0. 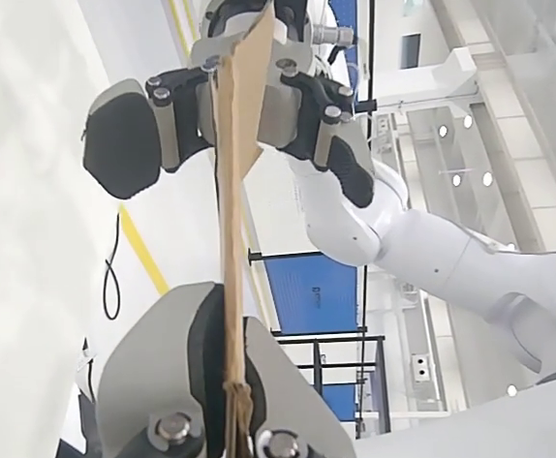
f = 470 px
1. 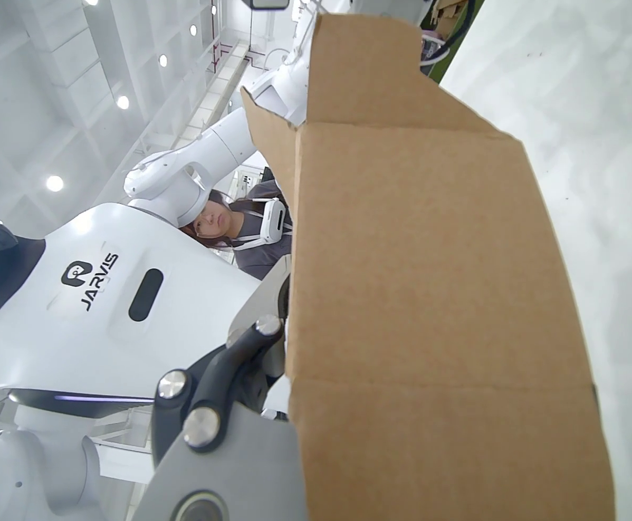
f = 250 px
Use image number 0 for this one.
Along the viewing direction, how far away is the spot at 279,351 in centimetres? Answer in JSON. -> {"result_cm": 11}
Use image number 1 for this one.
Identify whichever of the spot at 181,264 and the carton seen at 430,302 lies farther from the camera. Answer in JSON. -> {"result": "spot at 181,264"}
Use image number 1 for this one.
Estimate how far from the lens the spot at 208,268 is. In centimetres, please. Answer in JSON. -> {"result_cm": 38}
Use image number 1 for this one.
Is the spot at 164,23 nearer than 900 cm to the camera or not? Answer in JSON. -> {"result": true}
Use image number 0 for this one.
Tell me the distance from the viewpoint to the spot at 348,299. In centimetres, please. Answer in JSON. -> {"result_cm": 450}
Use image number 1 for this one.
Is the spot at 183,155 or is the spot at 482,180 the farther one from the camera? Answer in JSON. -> {"result": "spot at 183,155"}
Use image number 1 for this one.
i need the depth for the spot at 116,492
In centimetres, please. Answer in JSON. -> {"result_cm": 381}
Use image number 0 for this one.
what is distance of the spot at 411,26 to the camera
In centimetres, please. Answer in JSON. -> {"result_cm": 617}
